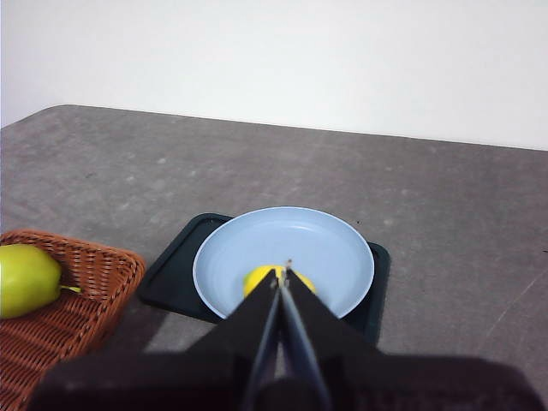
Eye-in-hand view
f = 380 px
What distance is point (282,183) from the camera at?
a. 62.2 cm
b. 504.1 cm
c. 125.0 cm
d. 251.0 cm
a
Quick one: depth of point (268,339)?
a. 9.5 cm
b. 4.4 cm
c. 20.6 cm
a
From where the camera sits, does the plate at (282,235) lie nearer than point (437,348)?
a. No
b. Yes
a
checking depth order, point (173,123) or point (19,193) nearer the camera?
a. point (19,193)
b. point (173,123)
a
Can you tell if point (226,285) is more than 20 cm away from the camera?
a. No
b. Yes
b
